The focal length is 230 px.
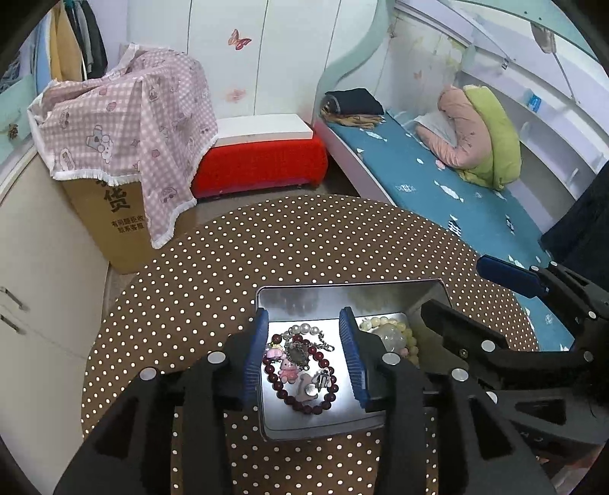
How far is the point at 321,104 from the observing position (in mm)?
1249

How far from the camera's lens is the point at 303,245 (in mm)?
261

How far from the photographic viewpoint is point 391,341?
190mm

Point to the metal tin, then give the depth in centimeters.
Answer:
[343,295], 16.8 centimeters

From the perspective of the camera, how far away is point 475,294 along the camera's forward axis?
0.250 metres

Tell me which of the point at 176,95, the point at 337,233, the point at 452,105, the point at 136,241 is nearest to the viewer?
the point at 337,233

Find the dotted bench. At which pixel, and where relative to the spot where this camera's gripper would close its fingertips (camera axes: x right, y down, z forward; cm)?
(267, 248), offset (-4.2, -4.2, 12.2)

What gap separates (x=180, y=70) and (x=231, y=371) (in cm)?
109.7

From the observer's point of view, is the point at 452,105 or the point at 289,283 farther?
the point at 452,105

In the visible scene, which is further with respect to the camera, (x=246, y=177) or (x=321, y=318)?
(x=246, y=177)

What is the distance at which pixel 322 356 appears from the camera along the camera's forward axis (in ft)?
0.603

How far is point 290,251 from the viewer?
25.3cm

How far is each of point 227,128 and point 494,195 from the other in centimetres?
163.1

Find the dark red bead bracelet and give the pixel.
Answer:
(303, 375)

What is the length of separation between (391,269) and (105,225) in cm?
102.0

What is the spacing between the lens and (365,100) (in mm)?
1145

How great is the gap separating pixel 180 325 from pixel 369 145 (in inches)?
46.40

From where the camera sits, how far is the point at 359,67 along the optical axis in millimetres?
1132

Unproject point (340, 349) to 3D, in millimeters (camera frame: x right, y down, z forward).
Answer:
(30, 83, 194)

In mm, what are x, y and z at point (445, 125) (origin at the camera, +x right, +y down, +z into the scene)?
(862, -802, 1101)
